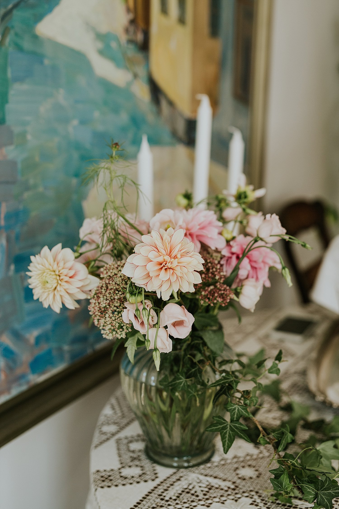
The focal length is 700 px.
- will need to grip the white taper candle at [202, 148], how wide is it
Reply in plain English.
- Best guess: 25 mm.
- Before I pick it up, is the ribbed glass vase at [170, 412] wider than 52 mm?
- Yes.
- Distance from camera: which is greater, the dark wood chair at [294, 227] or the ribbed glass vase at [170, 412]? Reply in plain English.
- The farther one is the dark wood chair.
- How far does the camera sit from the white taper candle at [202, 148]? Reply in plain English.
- I'd say 1155 mm.
